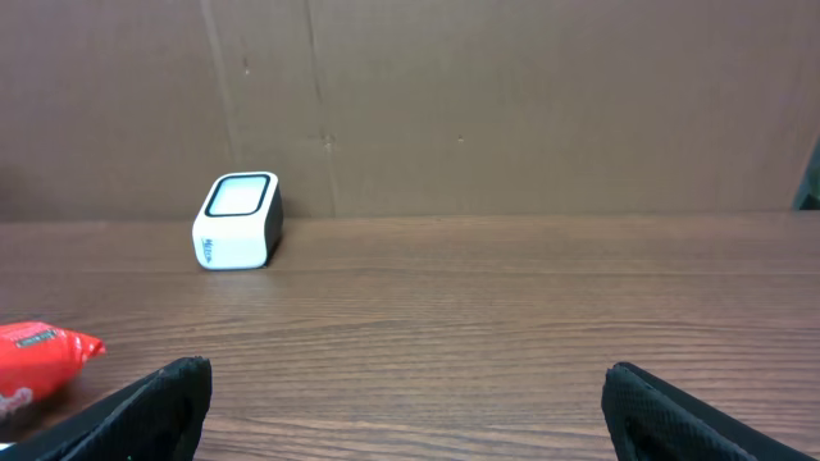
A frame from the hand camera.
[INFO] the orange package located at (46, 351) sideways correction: 271 millimetres left.
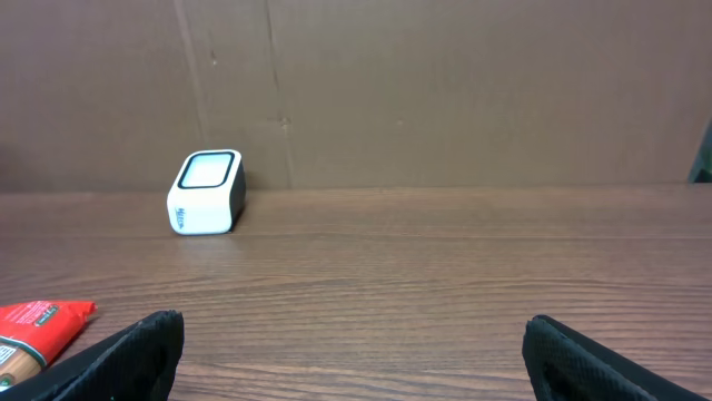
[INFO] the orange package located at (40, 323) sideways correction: 282 millimetres left.
